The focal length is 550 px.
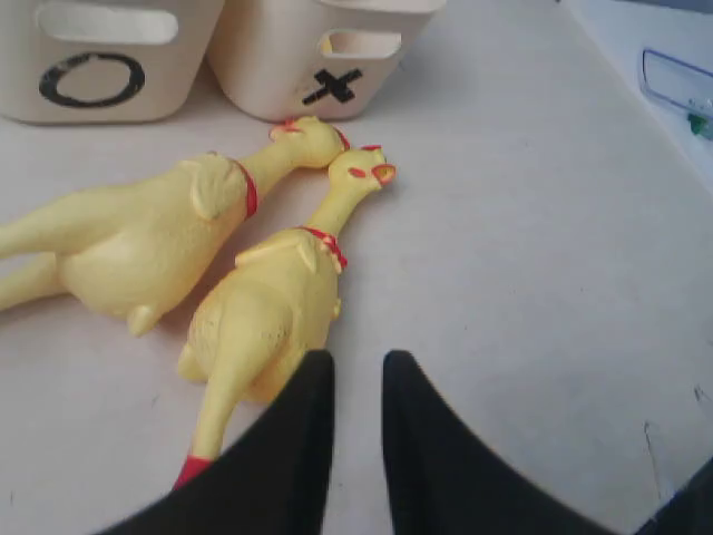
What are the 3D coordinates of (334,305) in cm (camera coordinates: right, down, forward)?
(-1.4, 4.4, 38.0)

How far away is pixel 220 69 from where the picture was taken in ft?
1.567

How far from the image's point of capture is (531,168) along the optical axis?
0.650 m

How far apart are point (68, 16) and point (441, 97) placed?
42.3cm

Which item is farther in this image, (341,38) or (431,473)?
(341,38)

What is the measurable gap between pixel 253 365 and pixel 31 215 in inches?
5.24

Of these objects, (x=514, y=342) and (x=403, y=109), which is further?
(x=403, y=109)

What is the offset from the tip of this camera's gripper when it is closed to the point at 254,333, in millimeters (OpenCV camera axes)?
(-56, 17, 176)

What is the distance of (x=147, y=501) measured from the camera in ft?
1.013

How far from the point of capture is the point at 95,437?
1.026ft

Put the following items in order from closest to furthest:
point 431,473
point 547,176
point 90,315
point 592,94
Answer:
point 431,473, point 90,315, point 547,176, point 592,94

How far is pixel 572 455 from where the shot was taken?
1.500 ft

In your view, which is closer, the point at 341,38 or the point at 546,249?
the point at 341,38

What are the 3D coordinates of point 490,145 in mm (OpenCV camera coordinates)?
(158, -113, 638)

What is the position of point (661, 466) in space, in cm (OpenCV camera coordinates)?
(27.4, 20.0, 49.5)

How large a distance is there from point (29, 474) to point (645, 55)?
107.4 centimetres

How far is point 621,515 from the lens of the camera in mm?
449

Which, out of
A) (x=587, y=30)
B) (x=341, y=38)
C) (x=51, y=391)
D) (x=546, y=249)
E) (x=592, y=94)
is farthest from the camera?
(x=587, y=30)

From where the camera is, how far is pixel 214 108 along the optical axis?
47.9 centimetres

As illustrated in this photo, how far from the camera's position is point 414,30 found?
1.512 ft

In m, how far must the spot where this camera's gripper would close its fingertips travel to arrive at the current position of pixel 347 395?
0.285

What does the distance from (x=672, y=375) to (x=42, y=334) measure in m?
0.569

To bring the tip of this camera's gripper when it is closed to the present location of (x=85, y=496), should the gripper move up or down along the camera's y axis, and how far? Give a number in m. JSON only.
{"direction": "down", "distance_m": 0.104}

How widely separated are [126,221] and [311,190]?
8.04 inches

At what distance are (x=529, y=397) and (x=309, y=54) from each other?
0.335 metres

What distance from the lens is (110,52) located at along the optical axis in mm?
354

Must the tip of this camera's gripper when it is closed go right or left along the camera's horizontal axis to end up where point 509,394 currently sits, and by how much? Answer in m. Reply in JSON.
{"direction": "right", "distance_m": 0.127}
